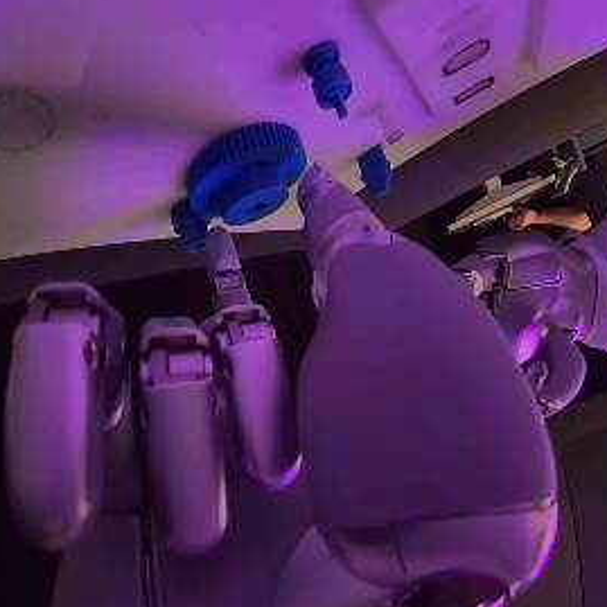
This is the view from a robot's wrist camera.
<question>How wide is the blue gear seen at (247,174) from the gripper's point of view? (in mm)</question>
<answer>56</answer>
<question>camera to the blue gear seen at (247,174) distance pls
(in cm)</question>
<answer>13.0</answer>
